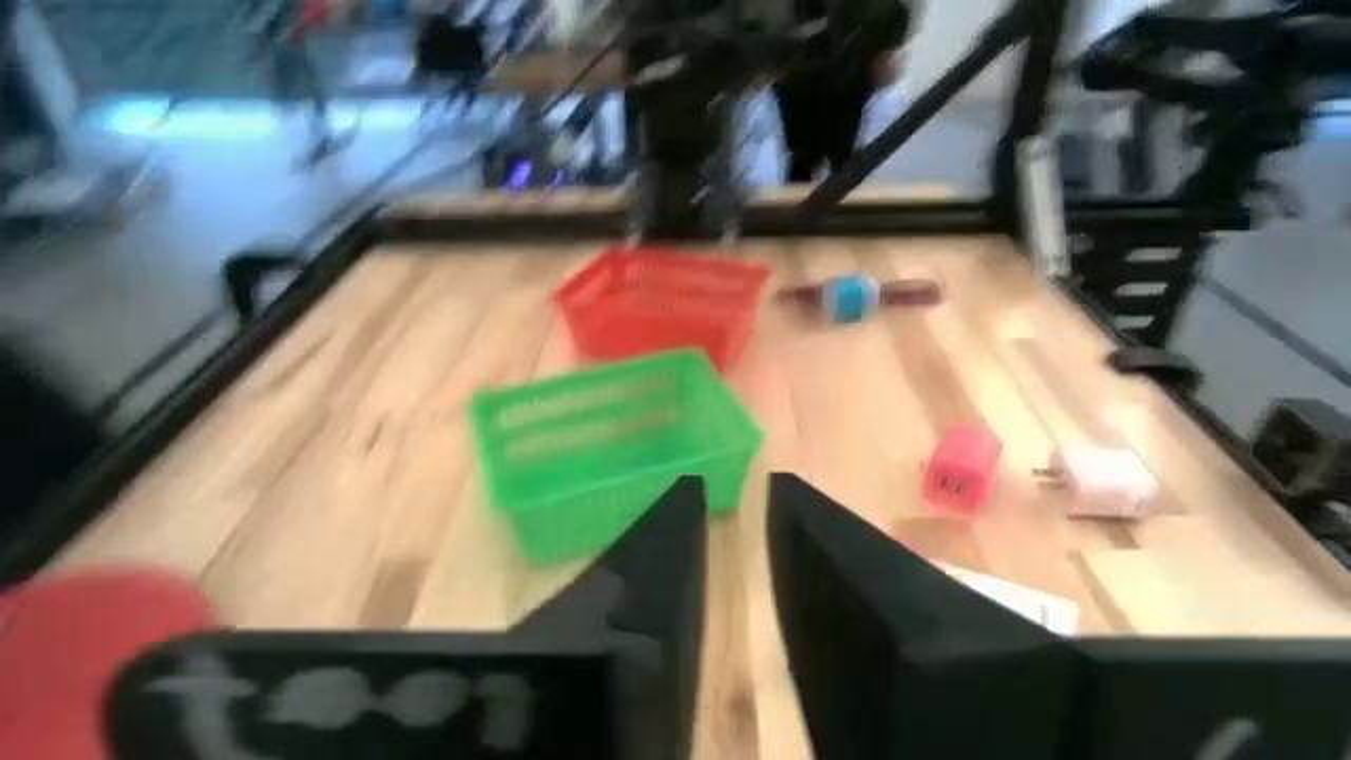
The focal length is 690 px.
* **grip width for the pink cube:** 0.037 metres
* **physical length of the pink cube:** 0.051 metres
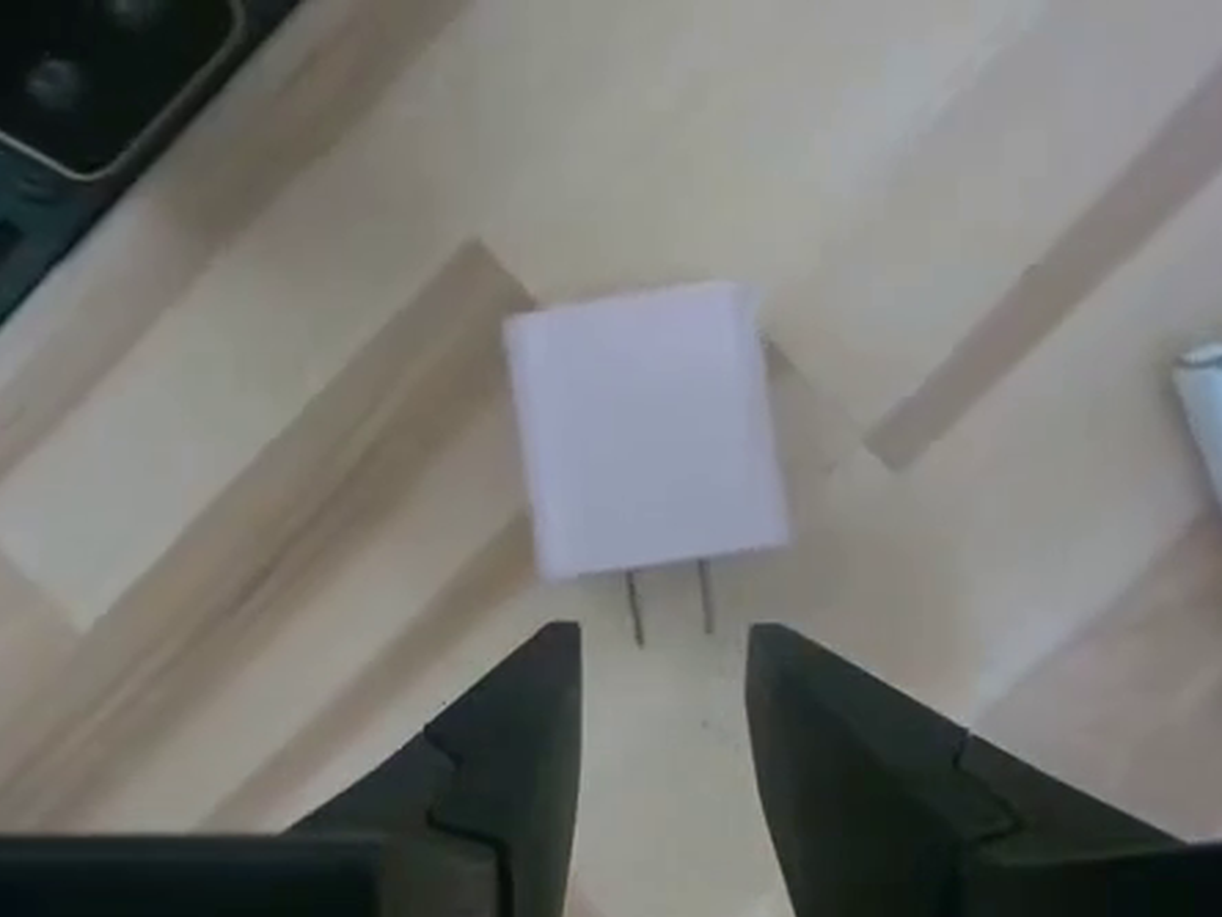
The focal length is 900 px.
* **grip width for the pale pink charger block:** 0.040 metres
